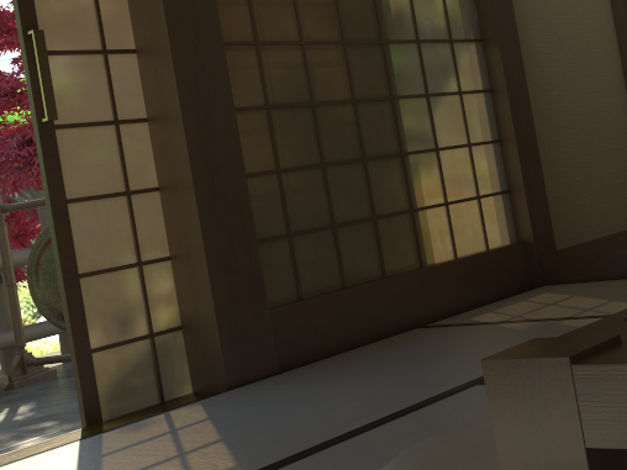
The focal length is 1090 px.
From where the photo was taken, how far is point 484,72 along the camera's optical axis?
17.3 feet

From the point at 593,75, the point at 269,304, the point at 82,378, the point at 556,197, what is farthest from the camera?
the point at 593,75

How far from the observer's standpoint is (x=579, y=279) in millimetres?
5139

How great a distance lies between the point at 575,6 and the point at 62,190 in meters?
3.45

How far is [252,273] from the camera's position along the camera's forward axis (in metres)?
3.93

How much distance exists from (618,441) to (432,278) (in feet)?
11.4

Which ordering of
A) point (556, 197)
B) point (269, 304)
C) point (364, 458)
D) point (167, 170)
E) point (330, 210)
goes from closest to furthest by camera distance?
point (364, 458) < point (167, 170) < point (269, 304) < point (330, 210) < point (556, 197)

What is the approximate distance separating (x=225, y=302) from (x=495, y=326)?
1.06 metres

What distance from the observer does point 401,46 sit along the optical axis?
4833mm

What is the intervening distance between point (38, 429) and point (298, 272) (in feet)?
3.87

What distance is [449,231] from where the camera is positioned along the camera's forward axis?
4942mm

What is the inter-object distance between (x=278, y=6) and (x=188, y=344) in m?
1.38

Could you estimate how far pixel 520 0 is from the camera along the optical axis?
555 cm

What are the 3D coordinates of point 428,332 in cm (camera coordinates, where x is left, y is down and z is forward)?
(-45, 38, 431)

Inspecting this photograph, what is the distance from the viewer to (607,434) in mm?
1285

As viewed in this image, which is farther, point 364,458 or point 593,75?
point 593,75

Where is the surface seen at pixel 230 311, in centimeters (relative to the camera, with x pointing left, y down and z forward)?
(29, 26, 384)

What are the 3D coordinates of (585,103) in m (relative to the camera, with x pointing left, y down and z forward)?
(-1.49, -0.72, 5.91)

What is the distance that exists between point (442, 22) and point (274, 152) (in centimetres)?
134

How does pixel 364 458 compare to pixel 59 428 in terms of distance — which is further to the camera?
pixel 59 428

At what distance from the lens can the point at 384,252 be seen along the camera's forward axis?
460 centimetres

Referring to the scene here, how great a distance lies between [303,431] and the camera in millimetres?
2882

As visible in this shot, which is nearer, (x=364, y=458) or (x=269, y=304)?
(x=364, y=458)
